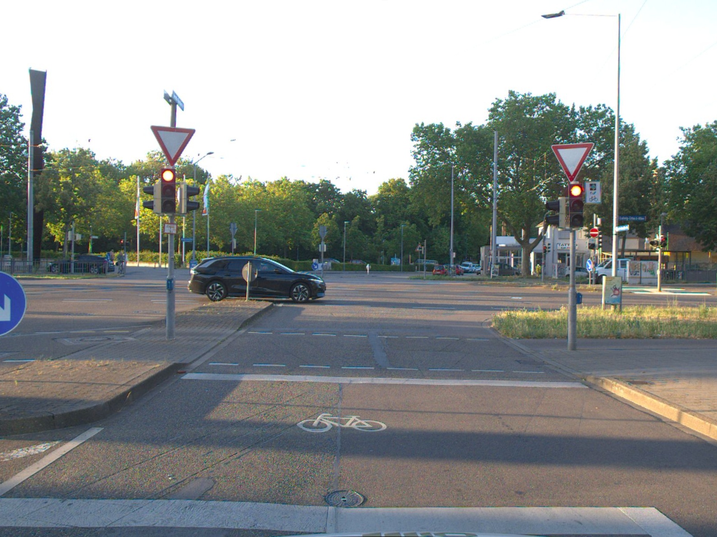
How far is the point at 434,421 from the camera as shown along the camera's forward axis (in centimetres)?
742

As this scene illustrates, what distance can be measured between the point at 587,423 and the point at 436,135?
6033 centimetres

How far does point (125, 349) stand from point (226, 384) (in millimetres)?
4070

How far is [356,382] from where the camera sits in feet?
32.3

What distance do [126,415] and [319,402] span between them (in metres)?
2.12

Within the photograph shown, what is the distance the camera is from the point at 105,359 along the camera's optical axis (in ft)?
36.9

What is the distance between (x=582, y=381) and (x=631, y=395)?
1.22 m

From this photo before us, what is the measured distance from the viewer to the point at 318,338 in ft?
49.2

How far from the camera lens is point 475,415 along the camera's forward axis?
25.4 feet

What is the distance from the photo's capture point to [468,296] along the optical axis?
101ft

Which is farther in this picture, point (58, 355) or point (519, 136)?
point (519, 136)

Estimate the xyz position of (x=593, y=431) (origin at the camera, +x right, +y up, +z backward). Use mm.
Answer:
(2299, -1528, -7033)

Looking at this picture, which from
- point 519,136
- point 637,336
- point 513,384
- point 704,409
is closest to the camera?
point 704,409

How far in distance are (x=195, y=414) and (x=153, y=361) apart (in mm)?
3336

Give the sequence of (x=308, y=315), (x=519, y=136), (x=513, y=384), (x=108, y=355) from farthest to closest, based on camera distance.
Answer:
(x=519, y=136) > (x=308, y=315) > (x=108, y=355) > (x=513, y=384)

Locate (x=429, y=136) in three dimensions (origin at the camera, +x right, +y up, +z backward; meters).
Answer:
(6.56, 11.69, -66.80)

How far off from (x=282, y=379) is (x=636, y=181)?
174 ft

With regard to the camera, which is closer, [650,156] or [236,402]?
[236,402]

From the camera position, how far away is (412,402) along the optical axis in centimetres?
842

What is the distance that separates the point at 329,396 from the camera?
8.68 meters

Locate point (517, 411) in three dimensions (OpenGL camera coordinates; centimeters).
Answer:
(175, -150, -791)

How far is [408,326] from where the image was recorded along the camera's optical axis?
1816 cm

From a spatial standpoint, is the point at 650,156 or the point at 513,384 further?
the point at 650,156
